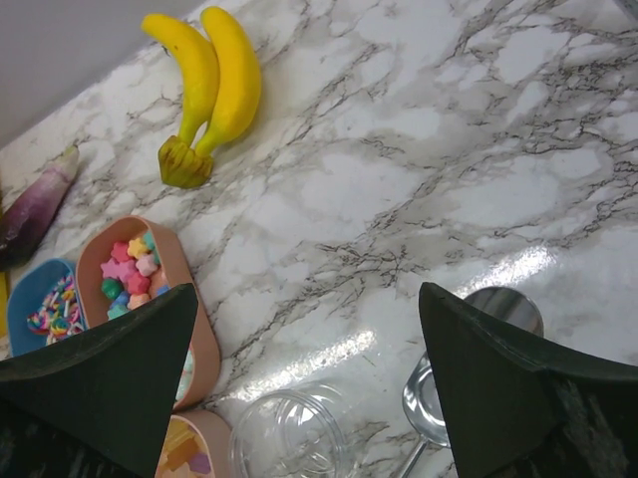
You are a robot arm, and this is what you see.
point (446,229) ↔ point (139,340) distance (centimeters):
25.6
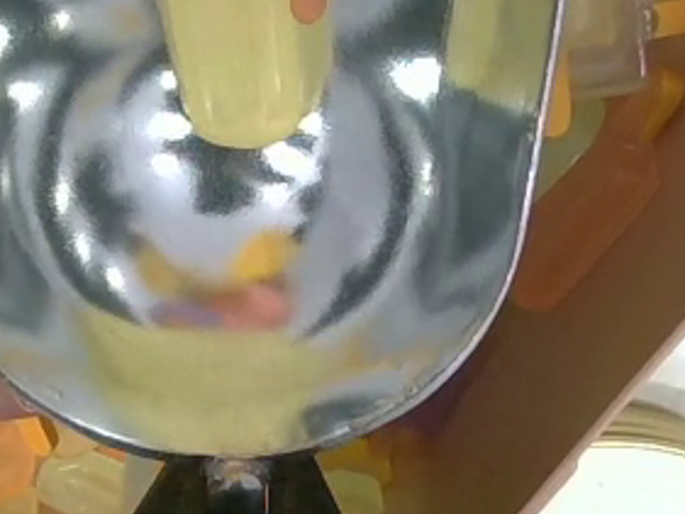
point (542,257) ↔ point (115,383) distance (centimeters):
5.6
